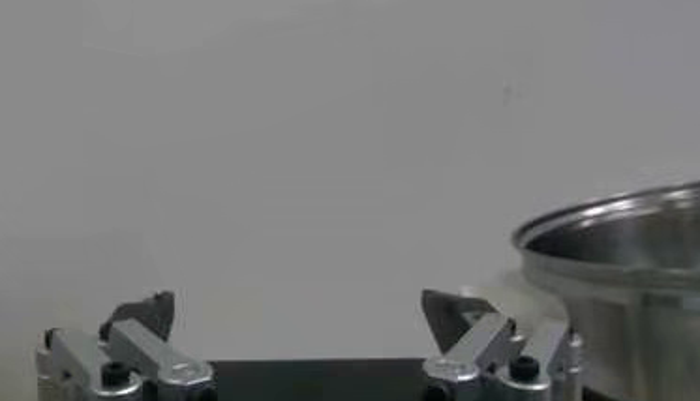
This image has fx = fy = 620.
The actual distance between pixel <196, 77> and pixel <652, 341> is close to five hundred twenty-seven millimetres.
Pixel <368, 133> has a depth from the camera of six hundred seventy-eight millimetres.
Along the camera's viewing axis, pixel <344, 122> is six hundred seventy-seven millimetres out.
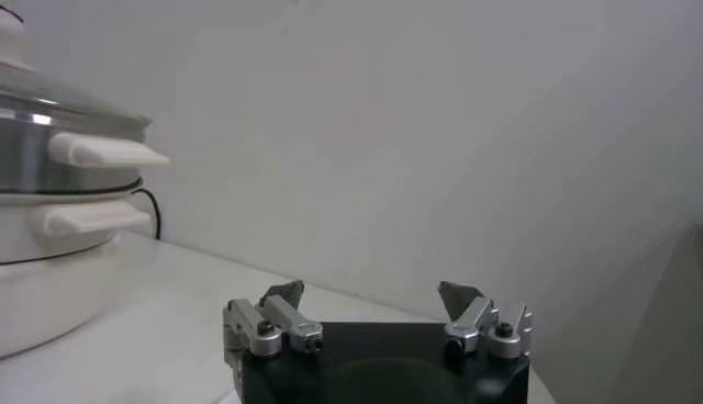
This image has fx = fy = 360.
The actual distance between pixel <399, 67> and pixel <452, 339> is close to five hundred ten millimetres.
Pixel <399, 67> has a depth from the camera of five hundred seventy-seven millimetres.
Along the camera's viewing axis, pixel <586, 272> is five hundred seventy-one millimetres out.
